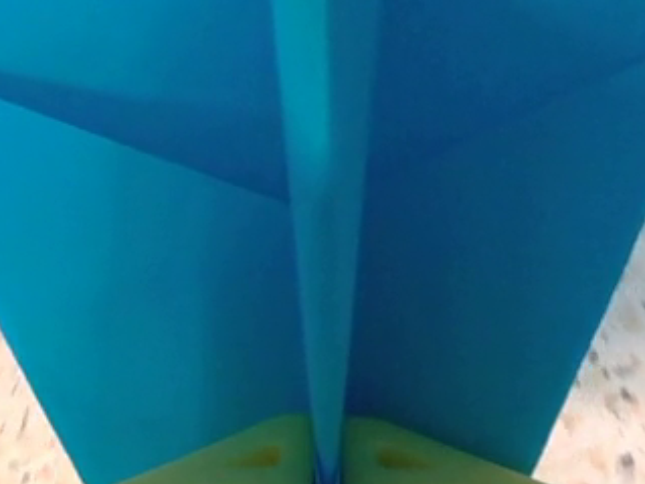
Q: How much distance separates the camera from the point at <532, 430>?
(A) 3.6 in
(B) 6.4 in
A: A
Q: The paper plane at <294, 75> from the point at <613, 227>, distance?
(A) 0.7 in
(B) 1.6 in
A: B
Q: the depth at the paper plane at <294, 75>?
(A) 9.7 in
(B) 5.3 in
(C) 2.9 in
A: C
